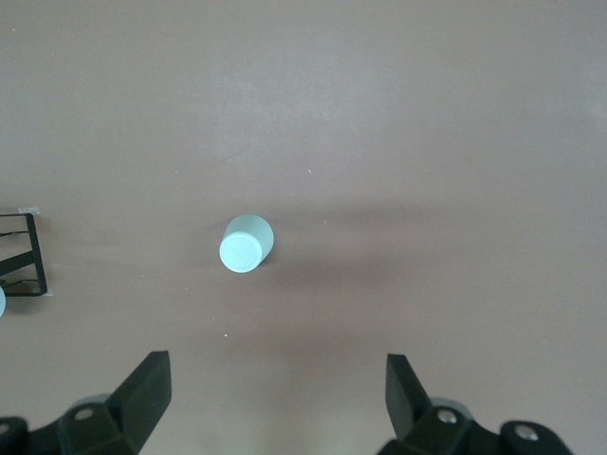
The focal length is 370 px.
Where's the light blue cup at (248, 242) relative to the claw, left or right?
left

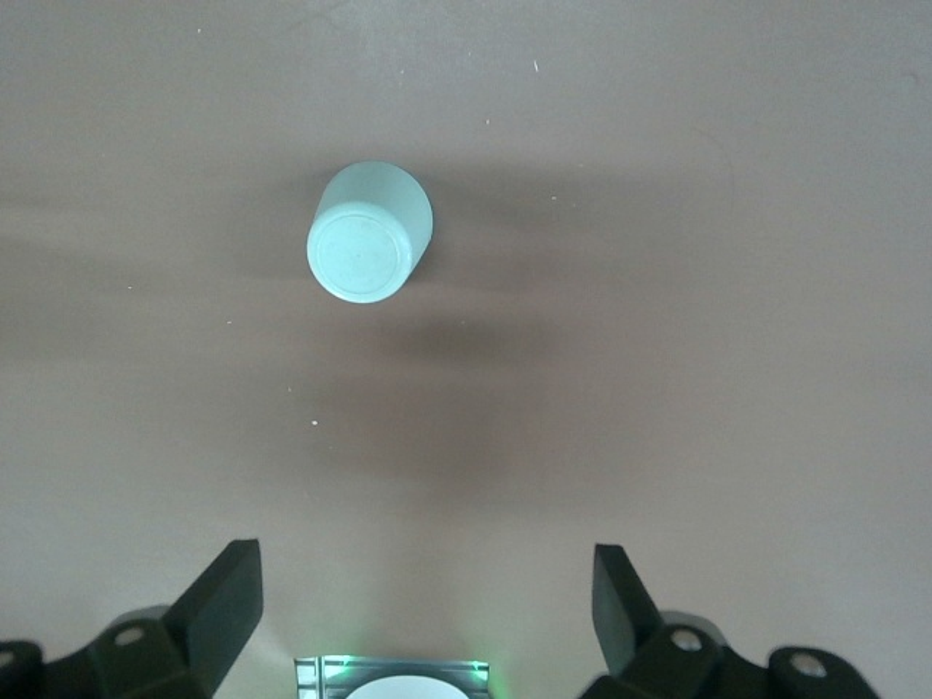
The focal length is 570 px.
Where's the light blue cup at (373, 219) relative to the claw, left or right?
left

